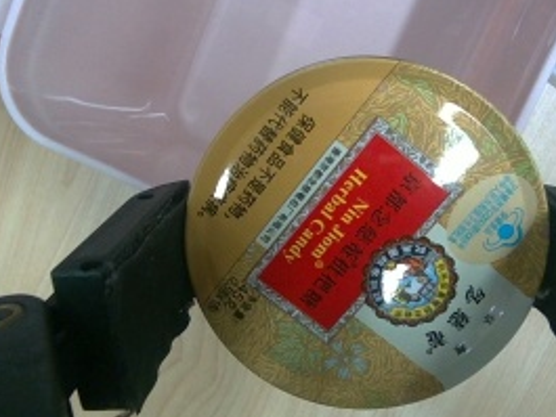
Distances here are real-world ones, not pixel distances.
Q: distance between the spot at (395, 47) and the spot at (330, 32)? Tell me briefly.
Approximately 1.5 in.
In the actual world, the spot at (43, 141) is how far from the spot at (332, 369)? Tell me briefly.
Estimated: 4.6 in.
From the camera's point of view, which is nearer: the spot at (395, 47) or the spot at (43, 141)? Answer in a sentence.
The closer one is the spot at (43, 141).
